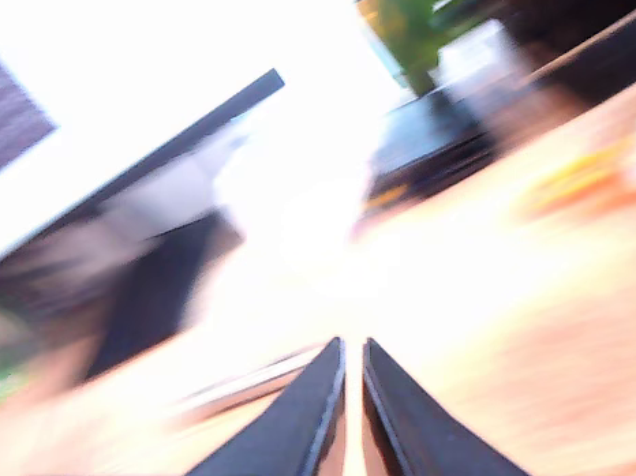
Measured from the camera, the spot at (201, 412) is 41.3 centimeters away.
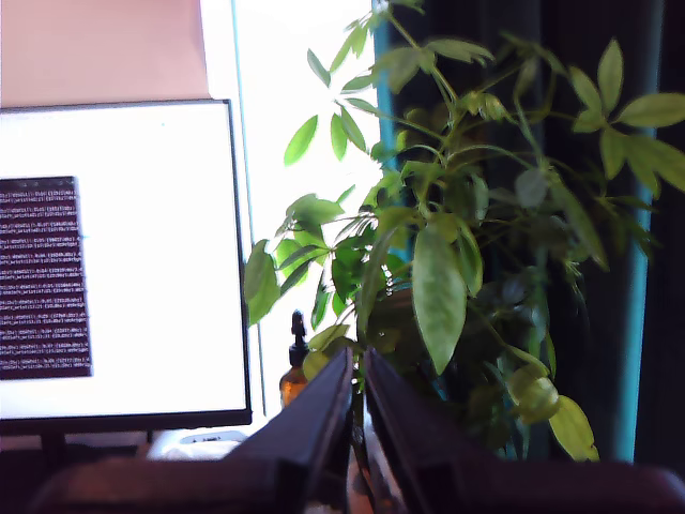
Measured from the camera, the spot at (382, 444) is 9.6 centimeters away.
